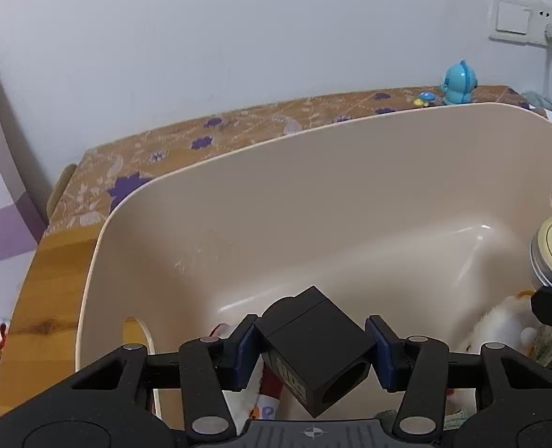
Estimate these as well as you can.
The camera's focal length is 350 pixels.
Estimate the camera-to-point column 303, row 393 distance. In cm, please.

11.6

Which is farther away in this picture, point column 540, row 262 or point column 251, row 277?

point column 251, row 277

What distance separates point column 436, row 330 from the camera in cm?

21.5

